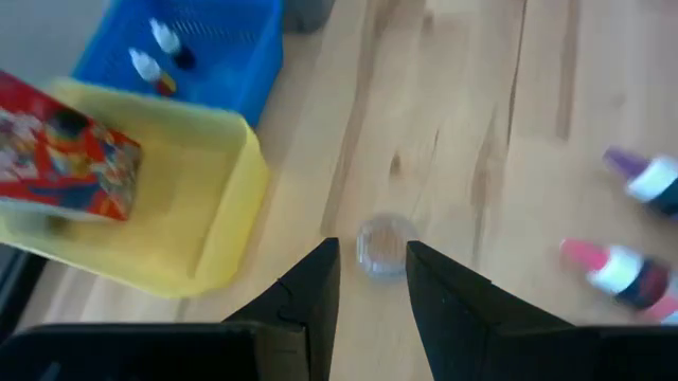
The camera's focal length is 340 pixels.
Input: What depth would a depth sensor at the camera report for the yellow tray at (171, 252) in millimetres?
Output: 281 mm
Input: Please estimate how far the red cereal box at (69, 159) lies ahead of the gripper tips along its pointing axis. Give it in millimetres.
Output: 136 mm
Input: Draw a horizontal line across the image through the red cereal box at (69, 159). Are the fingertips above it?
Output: no
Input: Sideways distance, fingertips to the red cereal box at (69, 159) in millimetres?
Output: 203 mm left
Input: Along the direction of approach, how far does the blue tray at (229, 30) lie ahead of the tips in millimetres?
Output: 255 mm
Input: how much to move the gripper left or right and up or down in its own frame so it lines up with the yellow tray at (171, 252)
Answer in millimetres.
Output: 152 mm left, then 86 mm down
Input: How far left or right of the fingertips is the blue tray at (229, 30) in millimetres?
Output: 116 mm left
